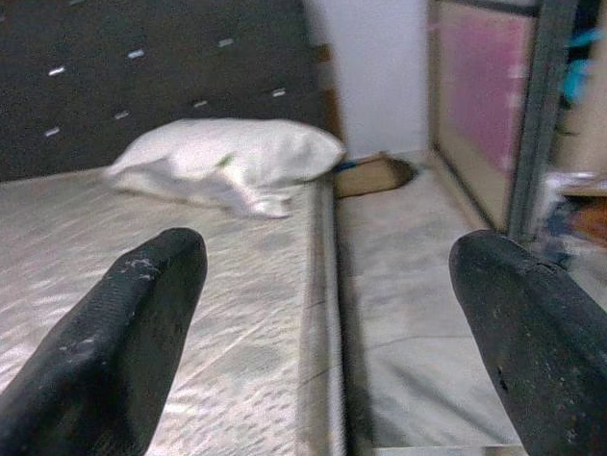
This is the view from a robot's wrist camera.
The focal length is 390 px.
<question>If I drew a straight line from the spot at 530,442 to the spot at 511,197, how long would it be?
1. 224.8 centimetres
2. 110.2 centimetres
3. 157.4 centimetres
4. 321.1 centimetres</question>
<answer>2. 110.2 centimetres</answer>
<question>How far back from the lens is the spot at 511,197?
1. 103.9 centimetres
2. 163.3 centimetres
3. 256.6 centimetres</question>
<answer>1. 103.9 centimetres</answer>
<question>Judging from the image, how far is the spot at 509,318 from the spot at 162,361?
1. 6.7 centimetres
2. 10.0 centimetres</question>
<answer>1. 6.7 centimetres</answer>
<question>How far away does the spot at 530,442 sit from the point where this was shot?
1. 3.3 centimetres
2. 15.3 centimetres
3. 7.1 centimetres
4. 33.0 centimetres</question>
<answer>3. 7.1 centimetres</answer>
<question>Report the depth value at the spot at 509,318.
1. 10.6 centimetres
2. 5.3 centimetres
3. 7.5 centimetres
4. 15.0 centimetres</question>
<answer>3. 7.5 centimetres</answer>
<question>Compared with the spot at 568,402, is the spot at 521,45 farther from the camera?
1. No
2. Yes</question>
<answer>2. Yes</answer>
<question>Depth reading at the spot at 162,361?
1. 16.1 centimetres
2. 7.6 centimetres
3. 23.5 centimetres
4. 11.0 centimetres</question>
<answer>2. 7.6 centimetres</answer>
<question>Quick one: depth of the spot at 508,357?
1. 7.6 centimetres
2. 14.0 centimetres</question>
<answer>1. 7.6 centimetres</answer>
